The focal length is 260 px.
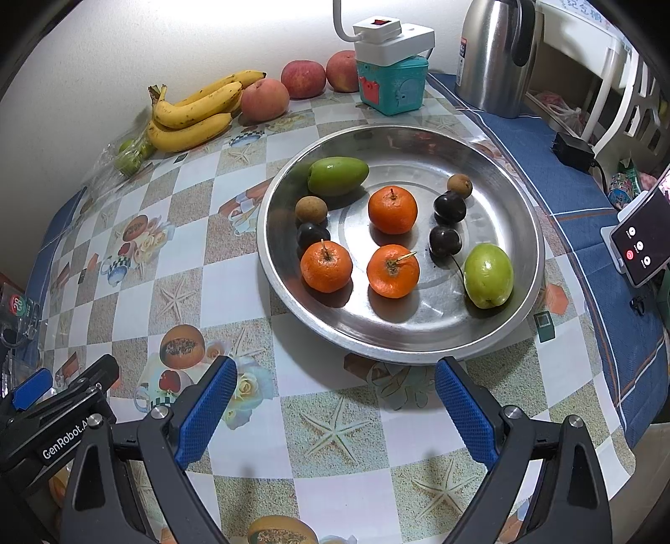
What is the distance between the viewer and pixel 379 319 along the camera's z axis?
182mm

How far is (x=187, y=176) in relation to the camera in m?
0.28

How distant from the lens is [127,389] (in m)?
0.18

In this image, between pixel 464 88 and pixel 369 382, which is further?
pixel 464 88

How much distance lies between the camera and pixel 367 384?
165 mm

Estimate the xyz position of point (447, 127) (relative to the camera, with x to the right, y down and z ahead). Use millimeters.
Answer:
(151, -214, 269)

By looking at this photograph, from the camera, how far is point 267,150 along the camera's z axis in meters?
0.28

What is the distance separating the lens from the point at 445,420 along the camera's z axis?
146 mm

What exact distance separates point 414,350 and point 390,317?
0.04 metres

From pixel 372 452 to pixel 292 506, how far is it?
72mm

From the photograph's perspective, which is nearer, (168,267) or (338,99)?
(168,267)

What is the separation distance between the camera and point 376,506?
0.412 ft

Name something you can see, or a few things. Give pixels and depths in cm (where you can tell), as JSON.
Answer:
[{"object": "power strip", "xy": [398, 46]}, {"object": "phone", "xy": [642, 238]}, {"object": "round steel tray", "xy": [494, 330], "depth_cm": 13.7}, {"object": "steel kettle", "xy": [494, 54]}]

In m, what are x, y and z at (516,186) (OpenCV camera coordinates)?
(0.168, -0.094, 0.178)

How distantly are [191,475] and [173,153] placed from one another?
450 millimetres

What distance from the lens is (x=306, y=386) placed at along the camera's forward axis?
16.9cm

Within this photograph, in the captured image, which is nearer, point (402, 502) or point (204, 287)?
point (402, 502)

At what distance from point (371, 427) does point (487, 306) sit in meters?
0.12
